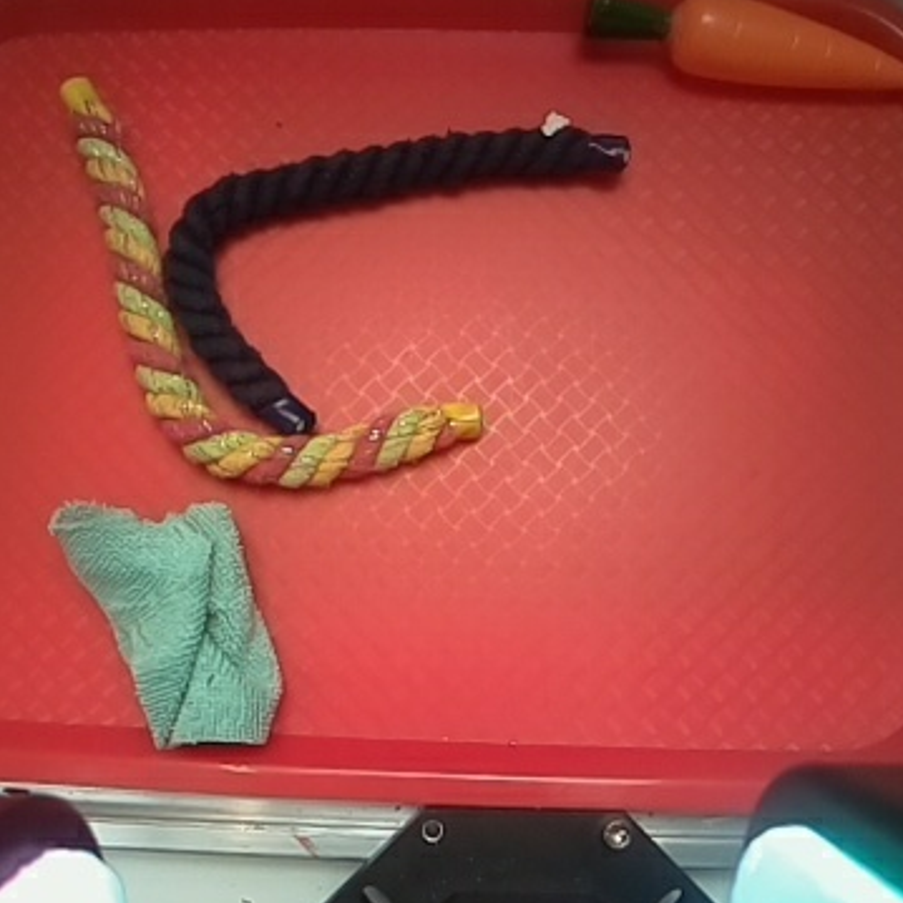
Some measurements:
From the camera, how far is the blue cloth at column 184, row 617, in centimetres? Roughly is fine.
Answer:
26 centimetres
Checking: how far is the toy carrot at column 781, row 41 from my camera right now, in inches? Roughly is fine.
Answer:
11 inches
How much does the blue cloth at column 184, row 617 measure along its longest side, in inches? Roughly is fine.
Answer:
3 inches
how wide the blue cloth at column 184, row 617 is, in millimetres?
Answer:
47 millimetres
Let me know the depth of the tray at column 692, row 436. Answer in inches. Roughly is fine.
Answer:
11 inches
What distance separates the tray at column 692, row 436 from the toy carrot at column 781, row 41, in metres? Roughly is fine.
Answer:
0.14 metres
